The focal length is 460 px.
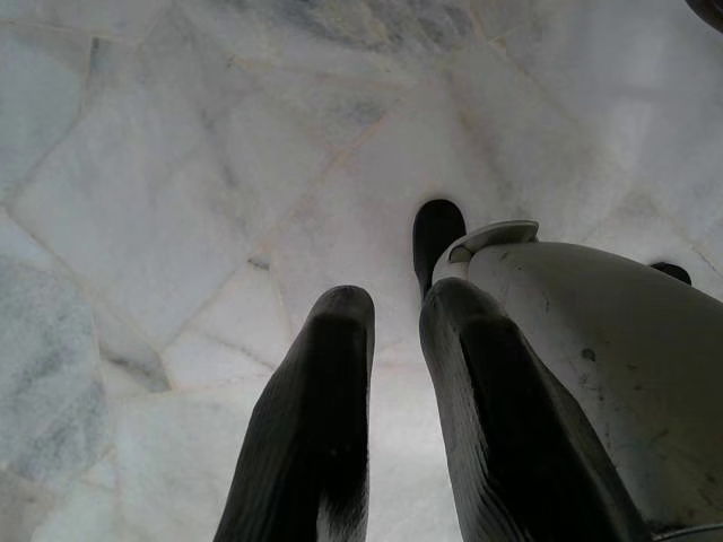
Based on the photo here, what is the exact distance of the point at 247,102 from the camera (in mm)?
628

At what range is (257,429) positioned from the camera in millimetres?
65

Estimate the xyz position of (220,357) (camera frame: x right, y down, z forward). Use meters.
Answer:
(-0.211, 0.128, 0.670)

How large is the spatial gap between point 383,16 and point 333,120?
14.9 cm

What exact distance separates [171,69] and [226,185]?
0.18 m

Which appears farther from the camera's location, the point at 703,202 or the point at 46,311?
the point at 46,311

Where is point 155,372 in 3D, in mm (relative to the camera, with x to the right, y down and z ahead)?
(-313, 153, 681)

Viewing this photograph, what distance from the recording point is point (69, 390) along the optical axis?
695mm

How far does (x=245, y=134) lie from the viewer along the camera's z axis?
2.078 ft

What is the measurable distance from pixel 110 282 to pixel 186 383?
0.19m

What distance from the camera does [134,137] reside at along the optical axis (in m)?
0.65

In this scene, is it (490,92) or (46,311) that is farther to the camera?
(46,311)

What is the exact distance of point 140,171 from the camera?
2.139 ft

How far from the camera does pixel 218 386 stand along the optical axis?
0.67m

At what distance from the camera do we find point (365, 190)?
0.63 m

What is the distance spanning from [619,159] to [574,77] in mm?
124

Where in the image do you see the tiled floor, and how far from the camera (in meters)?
[171,169], 0.648 meters
